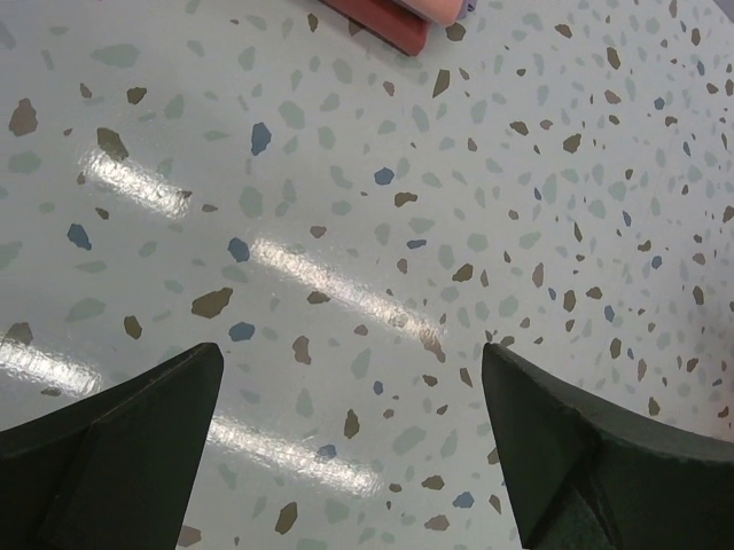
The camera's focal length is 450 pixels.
the spot at (692, 94) camera depth - 46cm
distance camera to the spot at (232, 269) - 28cm
measured depth of the spot at (213, 482) - 27cm
distance from camera to the spot at (645, 219) - 43cm
depth of the spot at (465, 340) - 34cm
the spot at (239, 405) depth estimate - 28cm
